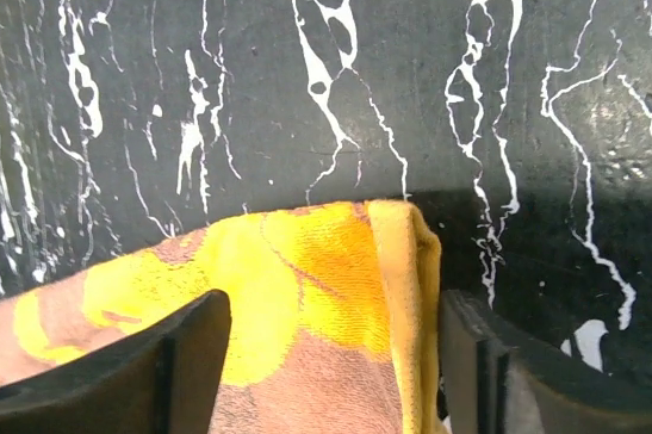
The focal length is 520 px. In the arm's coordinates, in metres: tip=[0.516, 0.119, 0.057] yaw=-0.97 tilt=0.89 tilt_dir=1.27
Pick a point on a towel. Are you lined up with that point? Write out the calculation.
Towel: pixel (324, 270)
Where the gripper would land if lowered straight down: (369, 284)
Gap right in the image ≈ -0.020 m
Gap up in the image ≈ 0.001 m
Image right, in the arm's axes = (cos(yaw), sin(yaw)) = (cos(-0.97), sin(-0.97)) = (0.565, -0.825)
Image up, in the arm's axes = (-sin(yaw), cos(yaw)) = (0.825, 0.565)
Move = gap right * image right + gap up * image up = -0.020 * (0.565, -0.825) + 0.001 * (0.825, 0.565) = (-0.010, 0.017) m
Target = tip + move = (0.516, 0.119) + (-0.010, 0.017) = (0.506, 0.136) m
Length of the move = sqrt((-0.010)^2 + 0.017^2) = 0.01972 m
Lined up (within 0.02 m)? 0.01972 < 0.02, so yes
